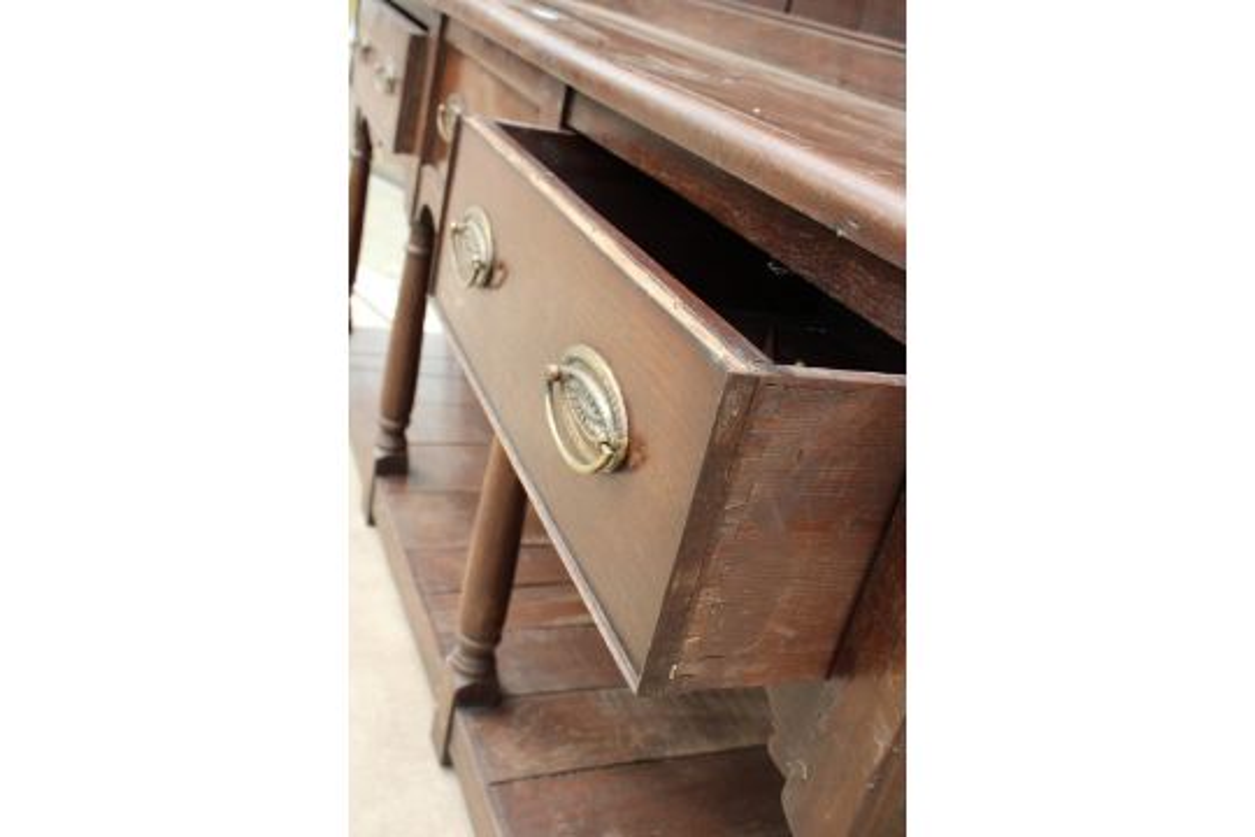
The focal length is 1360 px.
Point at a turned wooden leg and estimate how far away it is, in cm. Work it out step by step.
Location: (482, 598)
Edge pixels: (447, 763), (500, 442)
Span in the image = √((500 - 447)² + (763 - 442)²) = 325 px
Actual span ≈ 33.0 cm
Distance = focal length × actual span / span in the image = 1360 × 33.0 / 325 = 138.1 cm
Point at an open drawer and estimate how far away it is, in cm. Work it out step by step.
Location: (672, 408)
Edge pixels: (477, 119), (830, 659)
Span in the image = √((830 - 477)² + (659 - 119)²) = 645 px
Actual span ≈ 40.8 cm
Distance = focal length × actual span / span in the image = 1360 × 40.8 / 645 = 86.0 cm
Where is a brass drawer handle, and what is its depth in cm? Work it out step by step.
Location: (586, 412)
Edge pixels: (570, 347), (600, 473)
Span in the image = √((600 - 570)² + (473 - 347)²) = 130 px
Actual span ≈ 8.5 cm
Distance = focal length × actual span / span in the image = 1360 × 8.5 / 130 = 88.9 cm
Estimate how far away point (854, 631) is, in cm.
85.8
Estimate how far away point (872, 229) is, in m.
0.774
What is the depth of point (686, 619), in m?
0.820
